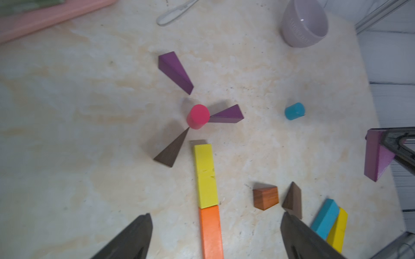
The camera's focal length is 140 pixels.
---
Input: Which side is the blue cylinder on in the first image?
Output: right
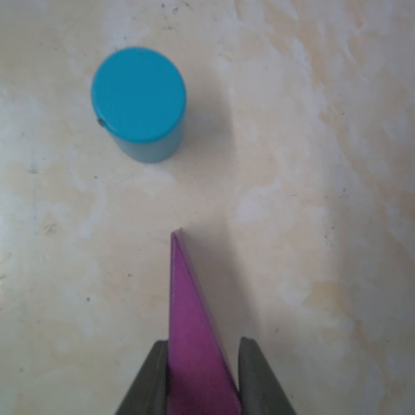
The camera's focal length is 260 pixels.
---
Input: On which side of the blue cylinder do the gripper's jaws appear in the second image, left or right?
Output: right
